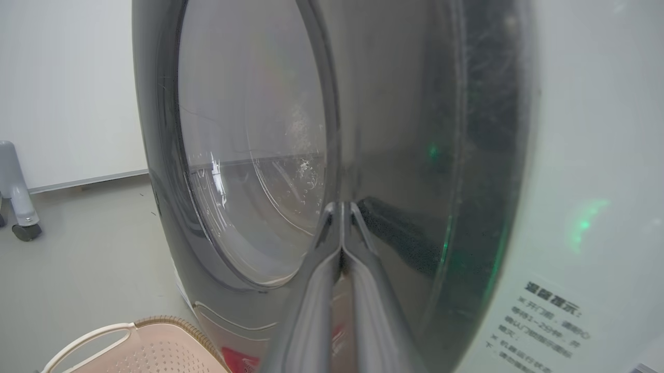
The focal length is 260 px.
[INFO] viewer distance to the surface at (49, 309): 460 mm
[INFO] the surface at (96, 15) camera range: 666 mm
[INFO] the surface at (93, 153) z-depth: 761 mm
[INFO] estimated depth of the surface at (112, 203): 832 mm
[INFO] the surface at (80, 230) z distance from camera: 699 mm
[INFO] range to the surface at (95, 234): 689 mm
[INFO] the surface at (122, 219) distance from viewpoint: 773 mm
